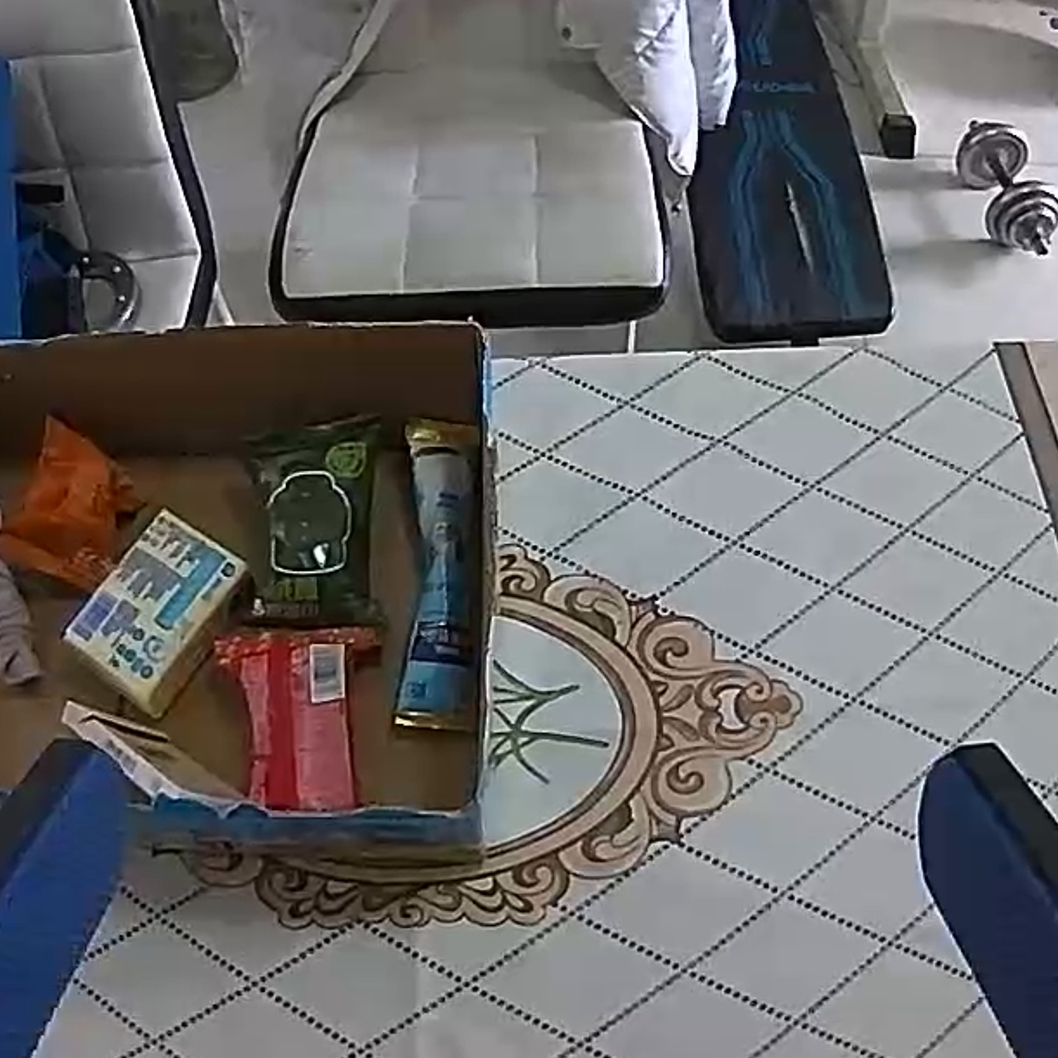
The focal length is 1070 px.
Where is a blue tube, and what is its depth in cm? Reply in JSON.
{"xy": [444, 570], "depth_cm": 55.8}
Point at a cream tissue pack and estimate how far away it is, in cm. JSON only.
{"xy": [158, 612], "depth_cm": 53.3}
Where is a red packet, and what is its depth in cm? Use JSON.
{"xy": [293, 716], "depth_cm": 51.0}
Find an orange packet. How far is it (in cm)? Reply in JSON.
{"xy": [68, 499], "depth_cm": 55.9}
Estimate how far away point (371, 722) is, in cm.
54.1
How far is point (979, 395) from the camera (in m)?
0.658
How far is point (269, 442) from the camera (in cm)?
58.9
